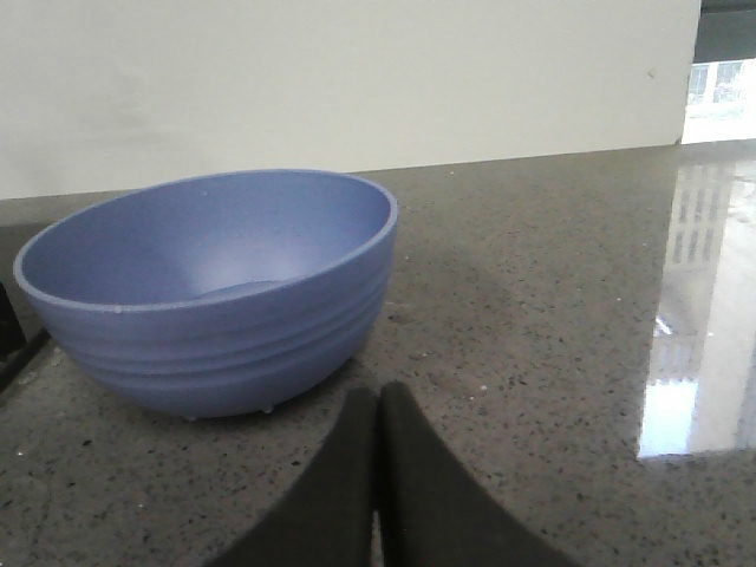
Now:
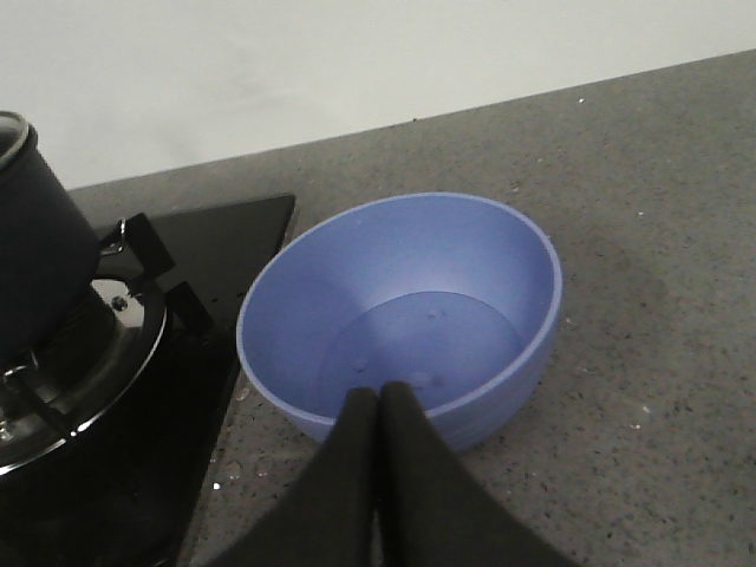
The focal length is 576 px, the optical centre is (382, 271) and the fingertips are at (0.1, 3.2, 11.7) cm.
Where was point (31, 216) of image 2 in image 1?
out of view
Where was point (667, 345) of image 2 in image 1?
[507, 335]
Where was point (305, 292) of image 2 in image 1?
[126, 255]
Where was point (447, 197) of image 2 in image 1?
[301, 174]
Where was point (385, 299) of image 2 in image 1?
[223, 285]
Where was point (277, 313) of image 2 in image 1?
[86, 264]
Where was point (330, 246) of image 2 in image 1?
[166, 215]
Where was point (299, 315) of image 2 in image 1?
[113, 278]
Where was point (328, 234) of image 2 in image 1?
[167, 200]
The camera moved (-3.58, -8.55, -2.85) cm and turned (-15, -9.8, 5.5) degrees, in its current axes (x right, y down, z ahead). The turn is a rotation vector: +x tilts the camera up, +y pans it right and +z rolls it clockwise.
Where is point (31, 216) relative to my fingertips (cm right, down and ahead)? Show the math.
In image 1: out of view, so can't triangulate
Depth: about 30.4 cm
Right of the camera: about -18.3 cm
Down from the camera: about -2.8 cm
From the fingertips = (right, down, depth) - fingertips = (-18.3, -2.8, 30.4) - (0.1, 3.2, 11.7) = (-18.4, -6.0, 18.7) cm
Between the fingers? no
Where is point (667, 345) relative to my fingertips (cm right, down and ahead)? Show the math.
In image 1: (507, 335)
Lens distortion: small
Without the rotation = (507, 335) rotated by (15, 9.8, -5.5) degrees = (616, 164)
Disparity in y = 164 - 345 = -181 px
Pixels from centre = 164 - 271 = -107 px
Depth = (focal length * move down - pixels from centre * move ahead) / disparity = (576 * (-8.55) - (-107) * (-2.85)) / (-181) = (-4924.8 - 304.95) / (-181) = -5229.75 / (-181) = 28.9 cm
Right of the camera: about 14.1 cm
Down from the camera: about 3.7 cm
From the fingertips = (right, down, depth) - fingertips = (14.1, 3.7, 28.9) - (0.1, 3.2, 11.7) = (14.0, 0.5, 17.2) cm
Between the fingers? no
